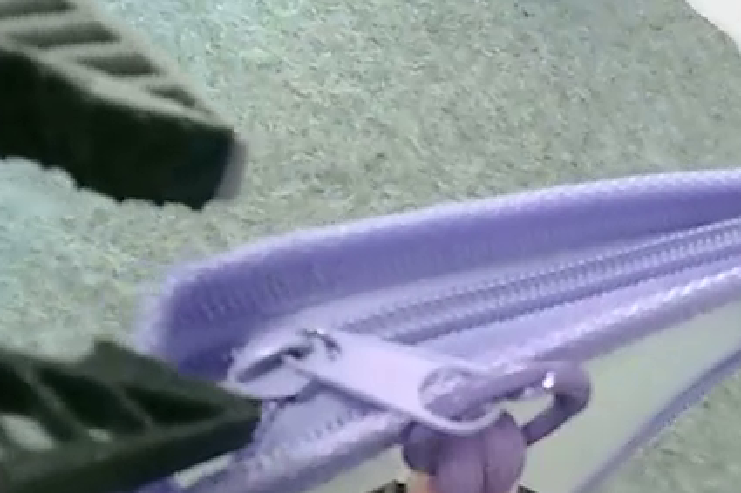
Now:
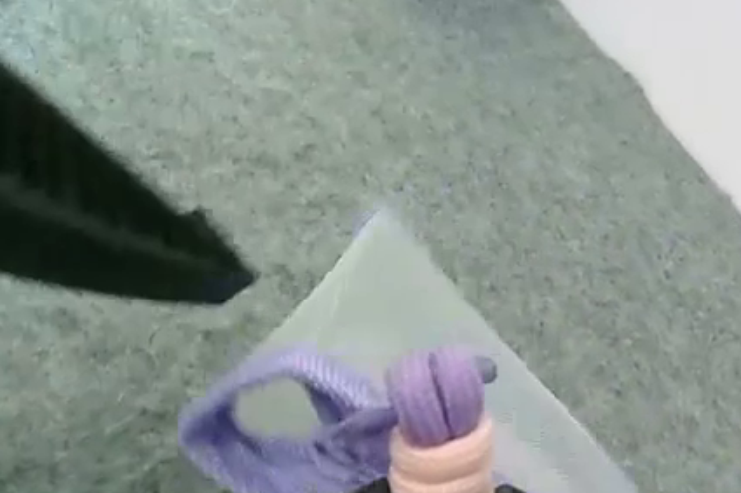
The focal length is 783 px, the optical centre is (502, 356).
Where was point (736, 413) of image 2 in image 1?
out of view
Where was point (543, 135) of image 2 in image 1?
[626, 116]
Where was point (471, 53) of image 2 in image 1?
[549, 29]
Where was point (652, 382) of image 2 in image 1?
out of view
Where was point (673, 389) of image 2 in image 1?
out of view
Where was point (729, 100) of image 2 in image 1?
out of view
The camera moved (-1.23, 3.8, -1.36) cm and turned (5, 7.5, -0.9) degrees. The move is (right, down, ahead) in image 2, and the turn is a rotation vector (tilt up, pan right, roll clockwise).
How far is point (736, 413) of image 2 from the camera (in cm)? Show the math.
Match in image 1: out of view, so can't triangulate
Depth by eye ≈ 41.7 cm
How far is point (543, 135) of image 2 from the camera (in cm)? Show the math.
Match in image 1: (626, 116)
Lens distortion: small
Corrected for the turn = (626, 116) rotated by (-5, -7.5, 0.9) degrees = (524, 193)
Parallax in y = 193 − 135 = 58 px
Pixels from centre = 193 − 356 = -163 px
Depth = (focal length × move down − pixels from centre × move ahead) ÷ parallax = (783 × 3.8 − (-163) × (-1.36)) ÷ 58 = (2975.4 − 221.68) ÷ 58 = 2753.72 ÷ 58 = 47.5 cm
